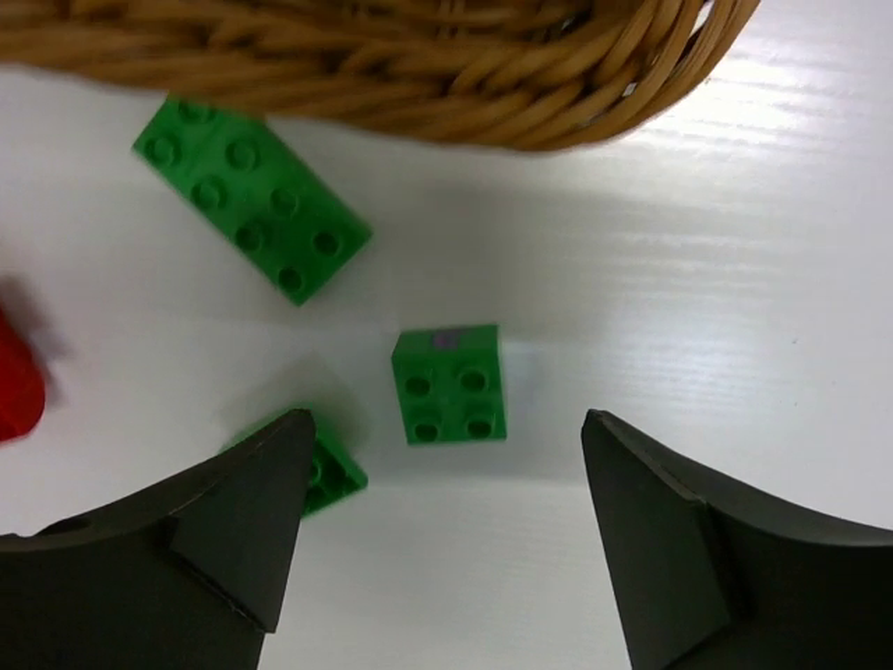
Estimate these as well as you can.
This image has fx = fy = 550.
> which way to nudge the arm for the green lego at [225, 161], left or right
left
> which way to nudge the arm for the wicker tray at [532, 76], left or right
right
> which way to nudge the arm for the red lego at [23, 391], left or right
left
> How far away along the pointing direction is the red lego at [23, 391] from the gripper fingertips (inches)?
0.9
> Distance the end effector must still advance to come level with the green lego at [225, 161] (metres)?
0.052
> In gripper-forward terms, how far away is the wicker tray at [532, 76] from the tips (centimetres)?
0.9
